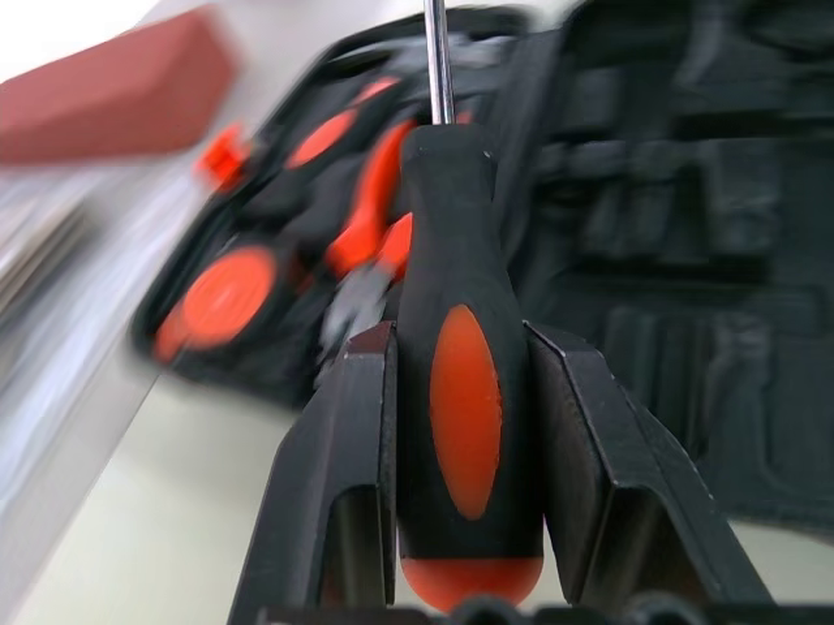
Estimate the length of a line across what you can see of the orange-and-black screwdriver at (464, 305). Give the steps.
Physical size: about 2.0 cm
Endpoints: (400, 305), (517, 305)
Size in the image = 517 - 400 = 117 px
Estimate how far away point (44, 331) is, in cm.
29.4
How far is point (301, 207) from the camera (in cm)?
24.1
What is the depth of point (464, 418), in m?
0.074
